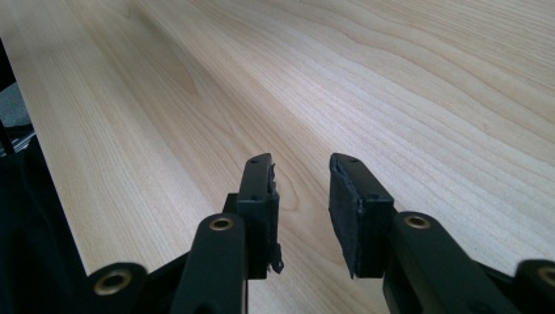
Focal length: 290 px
the point at 282,202 z-depth (inches): 6.2
camera depth of the point at 186,32 (inches): 9.8
the point at 282,202 / the point at 549,147 distance (inches): 5.4
depth offset the point at 291,75 relative to the point at 549,147 (inches): 2.3
the point at 508,213 depth (inches): 5.2
measured depth of the point at 280,25 (inches): 8.8
depth of the point at 164,127 (inches): 8.0
3D distance between the point at 280,25 and the point at 186,32 (inches): 3.4
